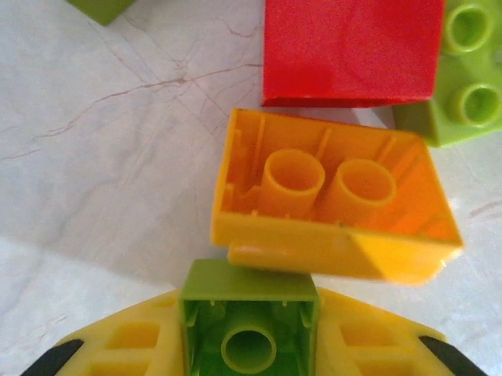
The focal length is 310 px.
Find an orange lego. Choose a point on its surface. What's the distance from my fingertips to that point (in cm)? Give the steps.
Where the fingertips would meet: pixel (249, 305), depth ≈ 9.3 cm
Orange lego: pixel (285, 207), depth ≈ 6.6 cm
Ahead = object depth - fingertip depth = 6.6 - 9.3 = -2.7 cm
Right of the fingertips ≈ 0.7 cm
Down from the fingertips ≈ -3.1 cm
Distance = √(ahead² + right² + down²) = √((-2.7)² + 0.7² + (-3.1)²) = 4.2 cm
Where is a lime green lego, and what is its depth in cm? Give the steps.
Pixel: (249, 319)
Edge pixels: (180, 318), (318, 318)
Size in pixels = 318 - 180 = 138 px
Physical size ≈ 3.1 cm
Depth = focal length · physical size / size in pixels = 310 · 3.1 / 138 = 7.0 cm
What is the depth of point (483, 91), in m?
0.066
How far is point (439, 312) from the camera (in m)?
0.100
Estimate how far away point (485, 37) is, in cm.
6.2
